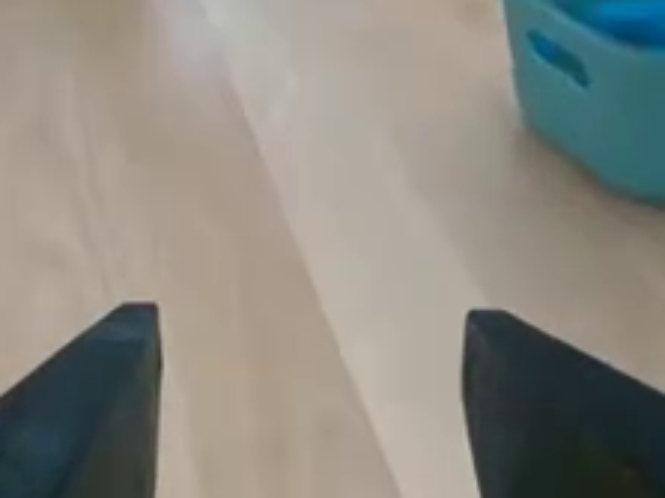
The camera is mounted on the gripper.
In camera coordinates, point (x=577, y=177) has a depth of 339 millimeters.
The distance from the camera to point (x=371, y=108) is 385 millimeters.
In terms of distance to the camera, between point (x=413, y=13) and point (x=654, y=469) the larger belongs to point (x=413, y=13).
